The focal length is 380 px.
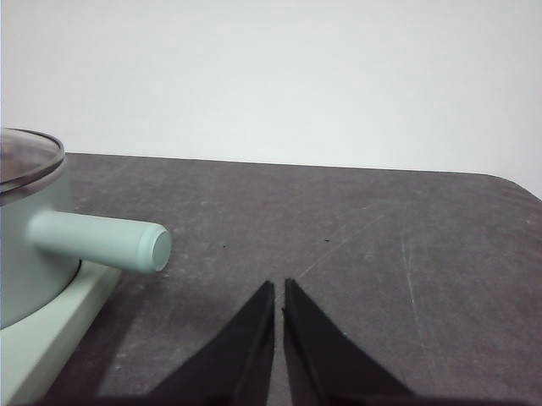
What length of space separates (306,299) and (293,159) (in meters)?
0.65

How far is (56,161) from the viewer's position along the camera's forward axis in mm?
260

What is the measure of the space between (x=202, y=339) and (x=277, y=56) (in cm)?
51.2

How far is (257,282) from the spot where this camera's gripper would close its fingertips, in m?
0.28

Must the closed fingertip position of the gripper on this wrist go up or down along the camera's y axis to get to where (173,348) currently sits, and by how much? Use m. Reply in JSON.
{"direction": "down", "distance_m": 0.088}

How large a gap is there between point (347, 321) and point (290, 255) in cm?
11.8

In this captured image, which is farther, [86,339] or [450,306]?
[450,306]

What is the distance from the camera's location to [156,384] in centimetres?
27.6

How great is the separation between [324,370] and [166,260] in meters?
0.19

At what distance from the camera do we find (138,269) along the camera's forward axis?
22.6 cm

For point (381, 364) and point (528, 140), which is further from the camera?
point (528, 140)

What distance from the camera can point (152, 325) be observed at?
329mm

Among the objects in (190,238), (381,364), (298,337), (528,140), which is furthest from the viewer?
(528,140)

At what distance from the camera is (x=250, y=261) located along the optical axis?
16.77 inches

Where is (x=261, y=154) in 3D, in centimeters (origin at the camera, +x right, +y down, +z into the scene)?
(-3.2, -9.3, 74.3)

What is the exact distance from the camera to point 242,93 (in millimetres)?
697

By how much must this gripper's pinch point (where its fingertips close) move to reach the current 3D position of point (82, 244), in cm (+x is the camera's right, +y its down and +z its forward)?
(-11.9, -0.4, 10.9)

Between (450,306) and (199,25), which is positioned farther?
(199,25)

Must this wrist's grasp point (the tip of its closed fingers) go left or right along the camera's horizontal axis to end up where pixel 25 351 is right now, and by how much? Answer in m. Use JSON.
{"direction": "left", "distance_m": 0.149}

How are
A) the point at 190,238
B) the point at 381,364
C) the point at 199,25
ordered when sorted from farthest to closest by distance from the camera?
the point at 199,25
the point at 190,238
the point at 381,364

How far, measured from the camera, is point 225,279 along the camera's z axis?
0.40 metres

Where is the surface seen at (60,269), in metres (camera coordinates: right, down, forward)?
(-0.152, 0.047, 0.269)

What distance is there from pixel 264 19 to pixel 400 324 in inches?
20.87

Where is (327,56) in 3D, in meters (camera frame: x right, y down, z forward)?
(0.086, -0.253, 0.665)

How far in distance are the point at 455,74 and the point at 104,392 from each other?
687 millimetres

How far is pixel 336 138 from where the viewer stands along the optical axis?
72.3 centimetres

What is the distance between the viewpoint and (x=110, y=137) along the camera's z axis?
73.0 cm
